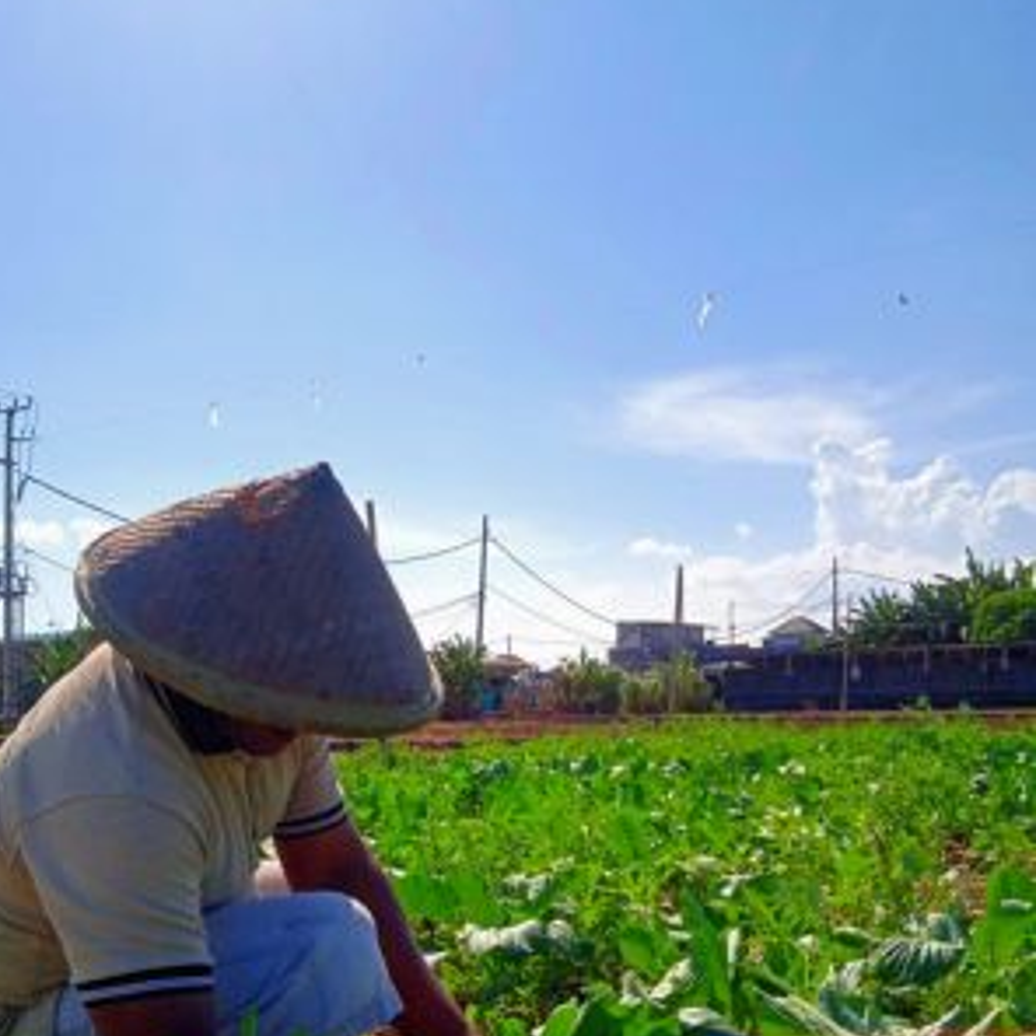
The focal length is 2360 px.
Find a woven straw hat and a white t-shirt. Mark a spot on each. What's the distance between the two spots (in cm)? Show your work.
Woven straw hat: pixel (264, 607), depth ≈ 270.8 cm
White t-shirt: pixel (110, 845), depth ≈ 267.1 cm
Difference in the image plane ≈ 32.1 cm
Depth difference = 270.8 - 267.1 = 3.7 cm
Distance = √(difference in the image plane² + depth difference²) = √(32.1² + 3.7²) = 32.3 cm
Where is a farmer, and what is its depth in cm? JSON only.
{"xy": [183, 824], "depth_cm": 274.3}
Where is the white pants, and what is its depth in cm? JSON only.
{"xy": [257, 992], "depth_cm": 299.6}
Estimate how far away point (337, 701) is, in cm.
267.3
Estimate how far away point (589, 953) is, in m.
3.92
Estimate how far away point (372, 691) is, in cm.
270.0
